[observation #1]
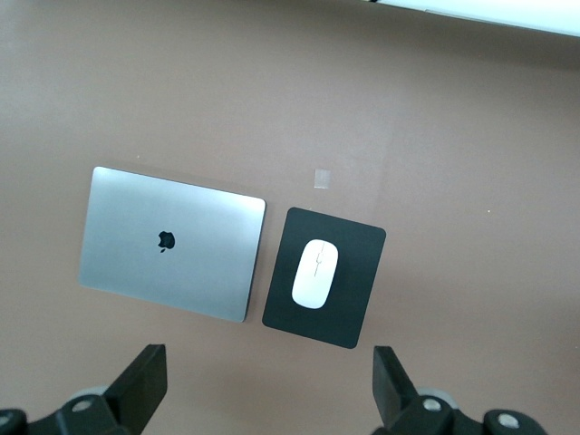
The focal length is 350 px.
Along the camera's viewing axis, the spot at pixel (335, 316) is 58.0 cm out.
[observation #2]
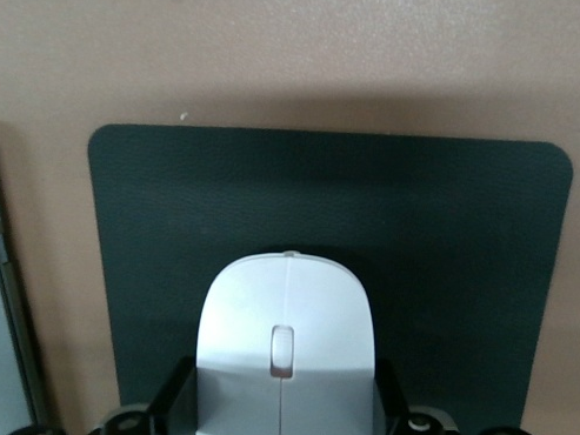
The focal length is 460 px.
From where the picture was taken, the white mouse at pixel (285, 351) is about 14.3 cm away.
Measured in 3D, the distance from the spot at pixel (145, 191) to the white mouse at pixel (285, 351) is 7.4 cm.
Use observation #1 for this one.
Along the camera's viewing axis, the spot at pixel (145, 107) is 58.5 cm out.
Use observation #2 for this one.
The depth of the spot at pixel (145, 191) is 16.4 cm.
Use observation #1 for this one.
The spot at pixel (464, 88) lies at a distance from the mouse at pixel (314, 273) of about 37.0 cm.
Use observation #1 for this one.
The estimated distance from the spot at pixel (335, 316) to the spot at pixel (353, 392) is 13.3 cm.
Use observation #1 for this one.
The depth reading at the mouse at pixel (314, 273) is 57.6 cm.
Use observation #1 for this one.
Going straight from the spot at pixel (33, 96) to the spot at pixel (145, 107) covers 20.5 cm.
